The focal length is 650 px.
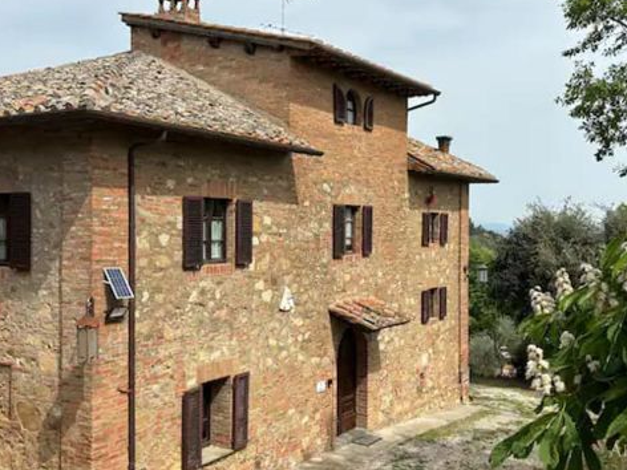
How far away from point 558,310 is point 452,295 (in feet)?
45.8

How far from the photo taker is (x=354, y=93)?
513 inches

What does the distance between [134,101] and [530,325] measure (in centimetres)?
631

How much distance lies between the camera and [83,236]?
807cm

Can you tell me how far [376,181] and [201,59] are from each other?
4.34 meters

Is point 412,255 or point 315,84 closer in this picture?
point 315,84

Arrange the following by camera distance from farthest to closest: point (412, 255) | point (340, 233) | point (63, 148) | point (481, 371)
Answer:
point (481, 371) → point (412, 255) → point (340, 233) → point (63, 148)

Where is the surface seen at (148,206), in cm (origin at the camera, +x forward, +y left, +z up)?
(869, 217, 38)

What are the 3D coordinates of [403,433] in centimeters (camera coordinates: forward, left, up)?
(1422, -197, -436)

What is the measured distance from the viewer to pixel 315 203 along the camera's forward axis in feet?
39.0

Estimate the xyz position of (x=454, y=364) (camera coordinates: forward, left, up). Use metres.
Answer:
(17.48, -3.85, -3.52)

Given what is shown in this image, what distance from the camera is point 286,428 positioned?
1143 cm

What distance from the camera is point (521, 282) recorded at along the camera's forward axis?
23147 millimetres

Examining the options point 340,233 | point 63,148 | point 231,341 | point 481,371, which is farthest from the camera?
point 481,371

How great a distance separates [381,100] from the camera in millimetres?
13952

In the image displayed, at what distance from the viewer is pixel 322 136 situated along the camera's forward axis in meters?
12.0

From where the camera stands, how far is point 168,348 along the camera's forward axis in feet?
29.6

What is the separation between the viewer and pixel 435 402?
1654cm

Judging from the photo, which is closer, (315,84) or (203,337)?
(203,337)

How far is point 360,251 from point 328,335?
1.95m

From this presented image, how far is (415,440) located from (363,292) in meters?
3.34

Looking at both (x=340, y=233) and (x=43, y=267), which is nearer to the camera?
(x=43, y=267)

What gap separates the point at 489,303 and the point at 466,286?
6.64 metres
